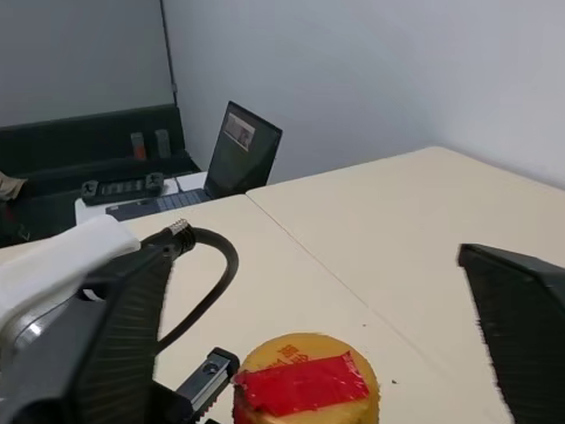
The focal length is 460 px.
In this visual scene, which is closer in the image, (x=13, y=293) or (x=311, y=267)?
(x=13, y=293)

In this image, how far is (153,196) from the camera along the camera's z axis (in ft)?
3.335

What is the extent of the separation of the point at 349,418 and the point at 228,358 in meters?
0.093

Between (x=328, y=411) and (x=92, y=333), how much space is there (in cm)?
7.0

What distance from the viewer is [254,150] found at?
90.4 centimetres

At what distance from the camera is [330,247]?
54.5cm

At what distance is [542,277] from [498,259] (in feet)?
0.043

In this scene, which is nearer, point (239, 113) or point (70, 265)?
point (70, 265)

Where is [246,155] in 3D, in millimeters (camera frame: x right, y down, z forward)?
(-71, -113, 924)

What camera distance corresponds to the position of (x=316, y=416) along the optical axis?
11.3 cm

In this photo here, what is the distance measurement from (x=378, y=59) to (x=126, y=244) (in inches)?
35.19

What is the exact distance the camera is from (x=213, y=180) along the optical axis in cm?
101.4

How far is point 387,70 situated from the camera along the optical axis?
3.041 ft

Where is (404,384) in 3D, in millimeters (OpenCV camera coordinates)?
(92, 130, 348)

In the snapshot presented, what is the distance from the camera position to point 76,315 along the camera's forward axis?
6.9 cm

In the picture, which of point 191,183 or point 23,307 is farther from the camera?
point 191,183

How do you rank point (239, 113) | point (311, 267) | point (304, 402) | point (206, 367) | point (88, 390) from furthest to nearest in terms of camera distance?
point (239, 113), point (311, 267), point (206, 367), point (304, 402), point (88, 390)

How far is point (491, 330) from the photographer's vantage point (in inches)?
3.57

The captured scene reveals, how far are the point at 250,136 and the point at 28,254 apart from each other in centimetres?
79.8

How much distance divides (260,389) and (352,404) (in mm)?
24

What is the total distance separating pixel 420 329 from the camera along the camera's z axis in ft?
1.327

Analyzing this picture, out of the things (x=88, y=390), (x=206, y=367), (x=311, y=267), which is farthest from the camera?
(x=311, y=267)

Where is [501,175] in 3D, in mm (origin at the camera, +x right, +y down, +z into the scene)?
(335, -56, 711)
